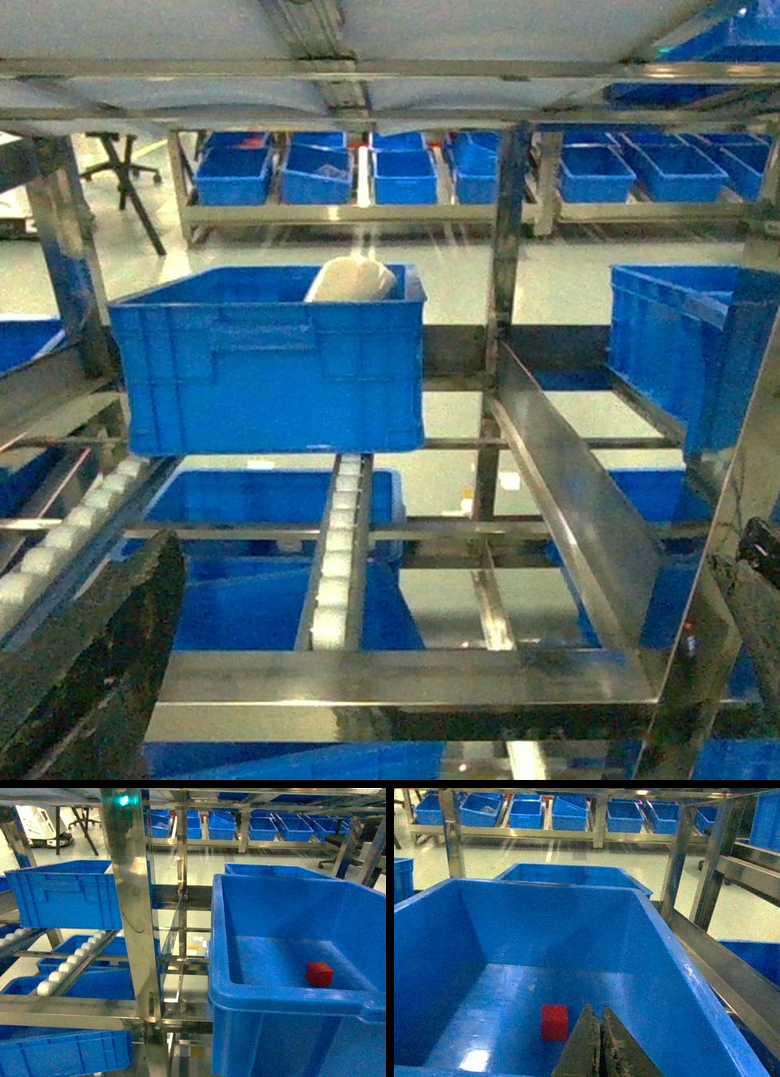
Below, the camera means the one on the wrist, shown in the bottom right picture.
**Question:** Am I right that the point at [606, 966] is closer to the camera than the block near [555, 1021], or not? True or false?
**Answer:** False

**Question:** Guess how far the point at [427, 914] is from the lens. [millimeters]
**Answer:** 489 mm

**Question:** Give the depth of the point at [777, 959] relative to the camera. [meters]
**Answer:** 1.353 m

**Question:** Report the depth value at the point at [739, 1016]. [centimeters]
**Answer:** 60.6 cm

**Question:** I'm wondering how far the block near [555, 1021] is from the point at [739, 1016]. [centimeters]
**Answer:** 35.5 cm

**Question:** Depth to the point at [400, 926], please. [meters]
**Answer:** 0.412 m

